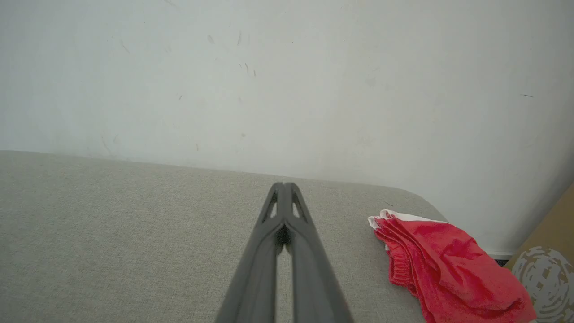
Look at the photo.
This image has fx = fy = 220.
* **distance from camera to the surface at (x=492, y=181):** 59.8 cm.
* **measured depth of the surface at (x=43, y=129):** 60.7 cm.
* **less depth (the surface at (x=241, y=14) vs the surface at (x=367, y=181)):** The surface at (x=241, y=14).
